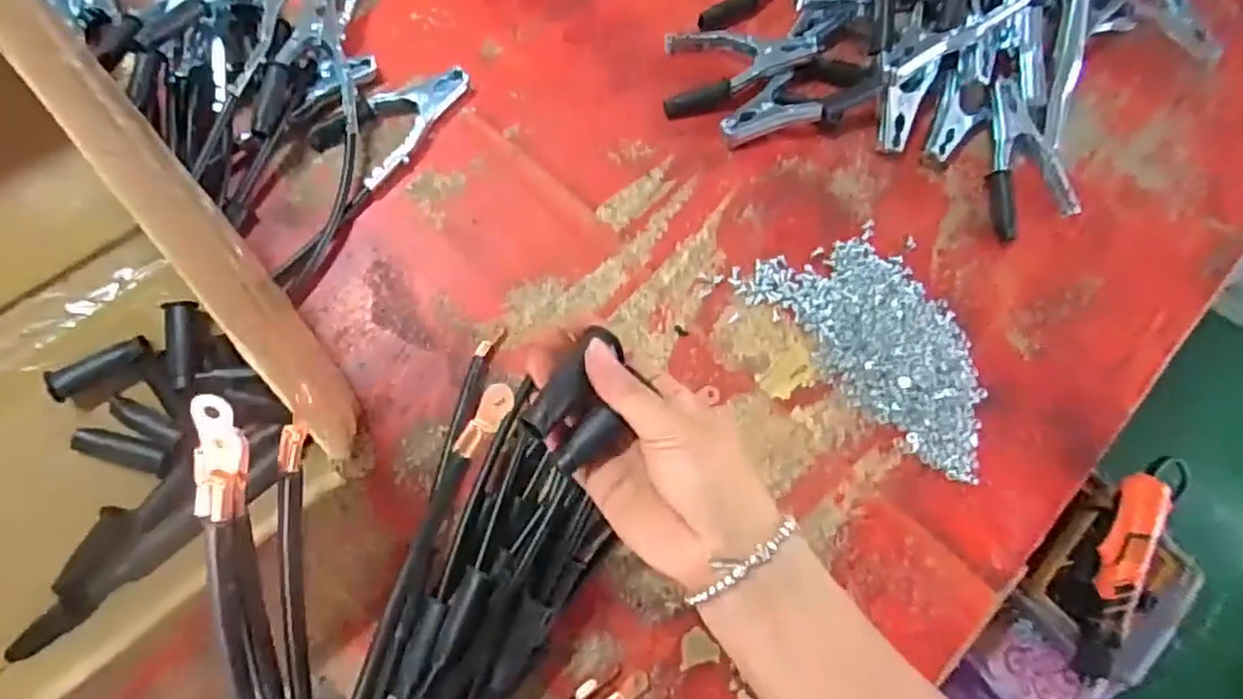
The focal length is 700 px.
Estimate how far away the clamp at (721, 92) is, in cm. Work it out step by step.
Opposite edges: (671, 53), (812, 37)
Real span ~ 13.3 cm
Apparent span = sqrt((812 - 671)**2 + (53 - 37)**2) = 142 px
Distance = focal length * real span / apparent span = 700 * 13.3 / 142 = 65.6 cm
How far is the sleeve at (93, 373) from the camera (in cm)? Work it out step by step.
Opposite edges: (46, 389), (154, 352)
Real span ~ 7.9 cm
Apparent span = sqrt((154 - 46)**2 + (389 - 352)**2) = 114 px
Distance = focal length * real span / apparent span = 700 * 7.9 / 114 = 48.5 cm
